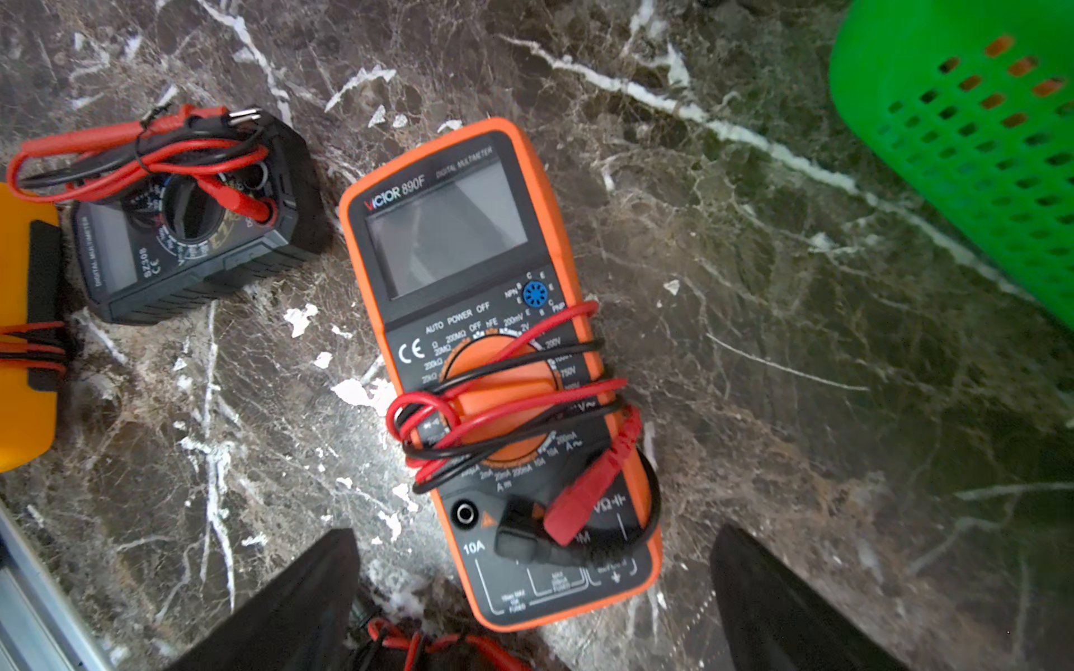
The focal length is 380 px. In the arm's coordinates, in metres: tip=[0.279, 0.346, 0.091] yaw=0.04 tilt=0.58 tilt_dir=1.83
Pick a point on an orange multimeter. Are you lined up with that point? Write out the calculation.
Orange multimeter: pixel (453, 225)
Spot straight below the gripper: (546, 514)
Offset right in the image ≈ -0.034 m
Offset up in the image ≈ 0.092 m
Image right, in the arm's axes = (cos(yaw), sin(yaw)) = (cos(0.04), sin(0.04)) = (0.999, 0.040)
Image up, in the arm's axes = (-sin(yaw), cos(yaw)) = (-0.040, 0.999)
Move = offset right × image right + offset up × image up = -0.034 × (0.999, 0.040) + 0.092 × (-0.040, 0.999) = (-0.038, 0.091) m
Target = tip + move = (0.279, 0.346) + (-0.038, 0.091) = (0.241, 0.437) m
Distance to move = √((-0.038)² + 0.091²) = 0.099 m
Lined up (within 0.02 m)? 0.099 ≥ 0.02, so no
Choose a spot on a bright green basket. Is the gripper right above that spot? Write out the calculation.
Bright green basket: pixel (952, 75)
Spot straight below the gripper: (546, 514)
Offset right in the image ≈ 0.120 m
Offset up in the image ≈ 0.123 m
Image right, in the arm's axes = (cos(yaw), sin(yaw)) = (cos(0.04), sin(0.04)) = (0.999, 0.040)
Image up, in the arm's axes = (-sin(yaw), cos(yaw)) = (-0.040, 0.999)
Move = offset right × image right + offset up × image up = 0.120 × (0.999, 0.040) + 0.123 × (-0.040, 0.999) = (0.115, 0.128) m
Target = tip + move = (0.279, 0.346) + (0.115, 0.128) = (0.394, 0.474) m
Distance to move = √(0.115² + 0.128²) = 0.172 m
Lined up (within 0.02 m)? 0.172 ≥ 0.02, so no
